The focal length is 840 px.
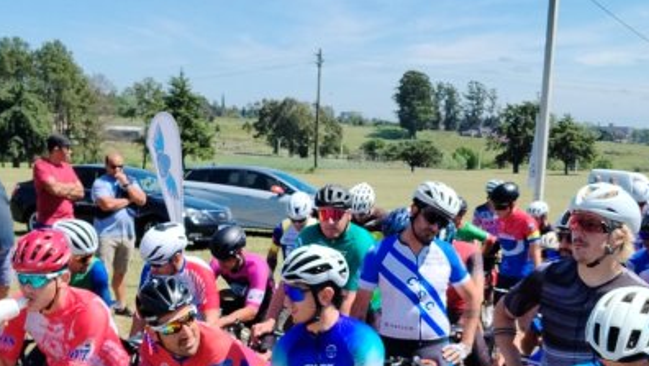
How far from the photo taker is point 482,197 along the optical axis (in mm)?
41189

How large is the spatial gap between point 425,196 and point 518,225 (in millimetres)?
4725

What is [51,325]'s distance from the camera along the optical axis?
424 cm

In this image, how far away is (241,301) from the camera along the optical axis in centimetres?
717

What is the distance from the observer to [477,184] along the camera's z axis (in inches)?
2042

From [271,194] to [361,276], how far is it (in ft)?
52.5

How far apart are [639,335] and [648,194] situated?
9986mm

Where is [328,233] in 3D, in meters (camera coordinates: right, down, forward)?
(0.03, 0.43, 7.05)

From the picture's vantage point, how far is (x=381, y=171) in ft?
216

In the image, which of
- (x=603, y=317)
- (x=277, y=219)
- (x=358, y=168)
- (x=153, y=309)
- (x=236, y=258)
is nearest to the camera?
(x=603, y=317)

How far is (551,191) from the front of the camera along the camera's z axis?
1982 inches

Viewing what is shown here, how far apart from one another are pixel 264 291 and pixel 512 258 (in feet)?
13.7

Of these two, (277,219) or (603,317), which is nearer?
(603,317)

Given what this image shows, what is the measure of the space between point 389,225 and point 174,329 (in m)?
4.57

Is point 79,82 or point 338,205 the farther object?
point 79,82

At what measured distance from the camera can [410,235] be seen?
229 inches

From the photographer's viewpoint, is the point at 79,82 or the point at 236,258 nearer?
the point at 236,258

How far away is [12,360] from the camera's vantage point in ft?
13.8

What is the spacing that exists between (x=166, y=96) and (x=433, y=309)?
47286 mm

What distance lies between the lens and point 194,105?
50.8 m

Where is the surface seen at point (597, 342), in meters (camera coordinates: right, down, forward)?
(1.03, 0.60, 3.17)

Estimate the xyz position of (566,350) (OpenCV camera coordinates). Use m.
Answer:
(1.34, 0.94, 4.67)

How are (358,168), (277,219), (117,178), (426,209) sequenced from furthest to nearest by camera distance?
(358,168) → (277,219) → (117,178) → (426,209)
